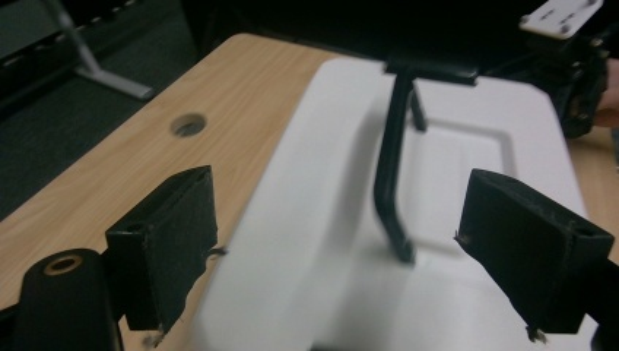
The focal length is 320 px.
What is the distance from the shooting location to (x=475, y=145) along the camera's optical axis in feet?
0.678

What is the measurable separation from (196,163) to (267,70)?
0.694ft

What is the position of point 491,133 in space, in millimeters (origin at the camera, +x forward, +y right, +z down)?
(209, 120, -28)

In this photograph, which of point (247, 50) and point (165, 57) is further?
point (165, 57)

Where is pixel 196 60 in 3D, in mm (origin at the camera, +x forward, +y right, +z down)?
(1556, -559, -567)

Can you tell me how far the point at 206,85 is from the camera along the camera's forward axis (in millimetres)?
492

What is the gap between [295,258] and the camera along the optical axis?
0.151m

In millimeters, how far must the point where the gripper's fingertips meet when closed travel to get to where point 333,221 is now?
53

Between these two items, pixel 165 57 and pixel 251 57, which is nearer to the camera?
pixel 251 57

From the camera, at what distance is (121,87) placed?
149.8 cm

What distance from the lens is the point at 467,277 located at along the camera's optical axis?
0.143 metres

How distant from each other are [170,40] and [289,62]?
5.252ft

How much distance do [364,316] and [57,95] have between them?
6.273ft

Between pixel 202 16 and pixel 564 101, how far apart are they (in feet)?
4.704

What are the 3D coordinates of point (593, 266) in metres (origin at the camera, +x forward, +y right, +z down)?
(0.064, 0.058, 0.019)

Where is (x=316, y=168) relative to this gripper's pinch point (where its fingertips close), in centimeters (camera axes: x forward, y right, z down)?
(7.3, -0.6, -1.2)

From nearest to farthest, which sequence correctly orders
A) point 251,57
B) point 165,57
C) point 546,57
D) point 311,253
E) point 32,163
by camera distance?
point 311,253, point 546,57, point 251,57, point 32,163, point 165,57

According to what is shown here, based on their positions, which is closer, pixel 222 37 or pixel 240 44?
pixel 240 44

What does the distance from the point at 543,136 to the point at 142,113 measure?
468 millimetres

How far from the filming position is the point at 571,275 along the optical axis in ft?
0.214

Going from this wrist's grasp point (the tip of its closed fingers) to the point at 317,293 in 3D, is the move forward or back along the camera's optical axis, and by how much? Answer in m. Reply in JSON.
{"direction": "forward", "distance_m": 0.027}

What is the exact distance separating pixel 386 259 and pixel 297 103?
34.6 centimetres

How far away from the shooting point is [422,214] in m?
0.170

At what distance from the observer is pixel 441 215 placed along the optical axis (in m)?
0.170

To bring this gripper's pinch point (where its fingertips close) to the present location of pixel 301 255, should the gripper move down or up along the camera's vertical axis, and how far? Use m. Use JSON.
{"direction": "down", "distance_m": 0.031}

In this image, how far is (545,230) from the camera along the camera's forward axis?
2.72 inches

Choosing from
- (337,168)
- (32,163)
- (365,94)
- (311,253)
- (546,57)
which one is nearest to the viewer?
(311,253)
